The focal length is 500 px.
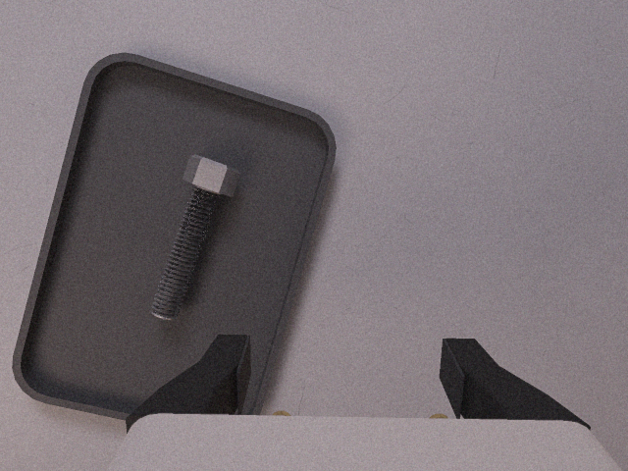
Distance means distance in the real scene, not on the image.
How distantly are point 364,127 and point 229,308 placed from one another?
10.2 centimetres

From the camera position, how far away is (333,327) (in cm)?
23.2

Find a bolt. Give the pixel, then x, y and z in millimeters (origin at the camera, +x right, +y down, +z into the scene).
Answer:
[192,232], at (-50, -1, 204)

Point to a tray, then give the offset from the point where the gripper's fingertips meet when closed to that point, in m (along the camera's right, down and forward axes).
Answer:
(135, 226), offset (-0.087, -0.043, 0.052)

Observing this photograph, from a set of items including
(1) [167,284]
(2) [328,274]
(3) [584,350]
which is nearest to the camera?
(1) [167,284]

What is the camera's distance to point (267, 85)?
21.8 cm

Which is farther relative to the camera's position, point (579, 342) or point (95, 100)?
point (579, 342)

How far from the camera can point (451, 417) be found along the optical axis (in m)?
0.244

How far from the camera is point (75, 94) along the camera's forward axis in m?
0.208

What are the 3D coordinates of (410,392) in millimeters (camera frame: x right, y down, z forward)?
(47, 75, 240)

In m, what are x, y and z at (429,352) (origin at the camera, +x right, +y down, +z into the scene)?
(0.055, 0.056, 0.240)

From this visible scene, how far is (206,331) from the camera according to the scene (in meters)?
0.222

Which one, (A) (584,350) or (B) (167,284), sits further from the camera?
(A) (584,350)

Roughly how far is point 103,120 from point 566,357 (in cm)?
24.4

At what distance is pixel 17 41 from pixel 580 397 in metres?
0.306

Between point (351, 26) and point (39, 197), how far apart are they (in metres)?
0.153

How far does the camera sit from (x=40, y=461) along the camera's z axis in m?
0.221

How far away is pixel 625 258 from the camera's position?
248 mm

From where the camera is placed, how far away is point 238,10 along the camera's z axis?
21.3 centimetres
